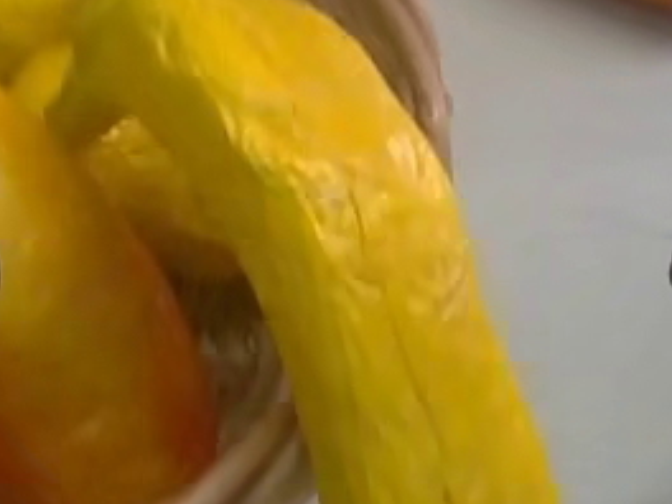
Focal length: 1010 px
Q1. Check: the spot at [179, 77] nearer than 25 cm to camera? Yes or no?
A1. Yes.

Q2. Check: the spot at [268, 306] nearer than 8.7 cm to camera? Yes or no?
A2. No.

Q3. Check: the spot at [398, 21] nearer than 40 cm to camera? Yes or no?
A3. Yes.

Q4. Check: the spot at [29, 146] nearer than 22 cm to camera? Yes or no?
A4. Yes.

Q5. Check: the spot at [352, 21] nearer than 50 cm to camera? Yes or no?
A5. Yes.

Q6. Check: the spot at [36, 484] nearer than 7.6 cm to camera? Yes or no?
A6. No.

